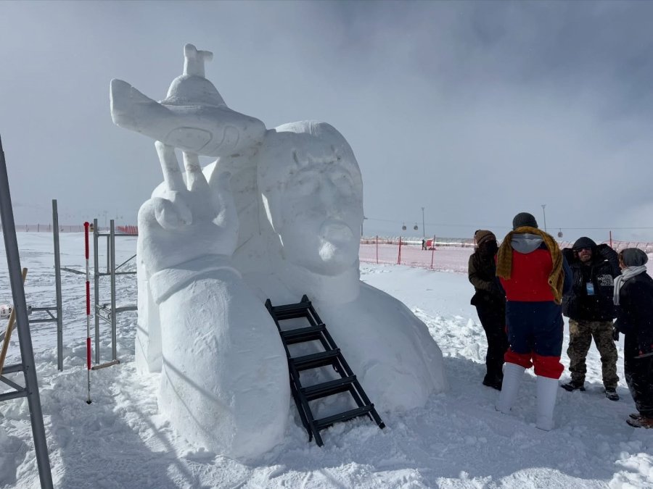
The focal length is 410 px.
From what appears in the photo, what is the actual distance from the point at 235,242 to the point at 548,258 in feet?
8.09

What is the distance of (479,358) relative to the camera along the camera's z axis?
16.4ft

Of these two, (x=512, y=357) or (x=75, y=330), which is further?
(x=75, y=330)

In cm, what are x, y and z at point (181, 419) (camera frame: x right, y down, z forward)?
(-97, 117, 272)

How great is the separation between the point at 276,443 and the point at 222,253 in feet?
4.87

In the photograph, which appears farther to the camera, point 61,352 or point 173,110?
point 61,352

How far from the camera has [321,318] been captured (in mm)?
3535

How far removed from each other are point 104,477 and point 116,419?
0.78 metres

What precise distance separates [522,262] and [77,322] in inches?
292

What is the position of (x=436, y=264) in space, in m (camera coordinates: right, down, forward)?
(4.30, 0.80, 15.98)

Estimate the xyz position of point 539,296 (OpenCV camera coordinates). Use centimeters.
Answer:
(161, 39, 308)

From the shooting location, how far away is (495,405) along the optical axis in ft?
11.3

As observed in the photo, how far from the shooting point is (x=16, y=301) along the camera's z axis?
1939 mm

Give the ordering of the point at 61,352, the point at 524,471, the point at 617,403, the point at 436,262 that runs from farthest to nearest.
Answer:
the point at 436,262 > the point at 61,352 > the point at 617,403 > the point at 524,471

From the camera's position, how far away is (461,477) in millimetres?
2338

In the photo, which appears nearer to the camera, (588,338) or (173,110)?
(173,110)

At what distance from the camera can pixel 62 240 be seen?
116 ft

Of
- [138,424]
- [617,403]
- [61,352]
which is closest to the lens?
[138,424]

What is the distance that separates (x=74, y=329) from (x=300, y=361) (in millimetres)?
5404

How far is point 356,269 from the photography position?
379 cm

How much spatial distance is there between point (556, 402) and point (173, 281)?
135 inches

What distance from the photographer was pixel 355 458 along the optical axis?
250 cm

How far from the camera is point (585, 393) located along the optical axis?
389 cm
